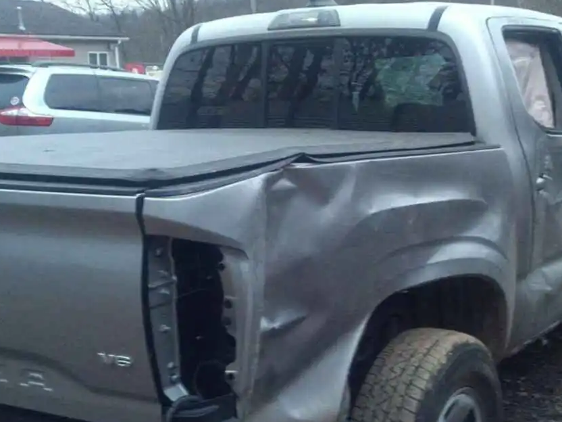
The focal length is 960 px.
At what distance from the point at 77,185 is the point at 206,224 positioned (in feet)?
1.28

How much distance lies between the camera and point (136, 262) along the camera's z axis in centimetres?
242

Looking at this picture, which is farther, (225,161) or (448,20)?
(448,20)

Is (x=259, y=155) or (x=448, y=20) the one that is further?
(x=448, y=20)

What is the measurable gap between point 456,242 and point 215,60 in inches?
75.0

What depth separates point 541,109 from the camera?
4.32 m

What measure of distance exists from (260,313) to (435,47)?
1954 mm

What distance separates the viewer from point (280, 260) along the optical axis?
8.48 feet

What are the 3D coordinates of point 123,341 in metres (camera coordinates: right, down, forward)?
(-0.41, 0.34, 2.47)

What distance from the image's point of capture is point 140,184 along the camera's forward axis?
94.9 inches

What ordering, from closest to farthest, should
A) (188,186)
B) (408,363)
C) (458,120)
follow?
1. (188,186)
2. (408,363)
3. (458,120)

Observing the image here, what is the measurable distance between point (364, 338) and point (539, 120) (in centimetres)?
150

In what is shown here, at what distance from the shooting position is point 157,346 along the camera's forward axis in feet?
8.02

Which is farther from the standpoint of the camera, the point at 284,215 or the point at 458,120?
the point at 458,120

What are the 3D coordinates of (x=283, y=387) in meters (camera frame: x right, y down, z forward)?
(0.01, 0.49, 2.65)

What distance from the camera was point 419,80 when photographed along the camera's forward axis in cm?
412

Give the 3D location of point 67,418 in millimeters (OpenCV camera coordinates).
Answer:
(-611, 593, 2711)

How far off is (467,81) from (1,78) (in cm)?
958

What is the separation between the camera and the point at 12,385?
274 cm

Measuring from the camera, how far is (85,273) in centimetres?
249

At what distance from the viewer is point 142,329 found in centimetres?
243

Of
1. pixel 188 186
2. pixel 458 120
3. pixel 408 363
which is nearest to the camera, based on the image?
pixel 188 186

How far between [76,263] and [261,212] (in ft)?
1.64
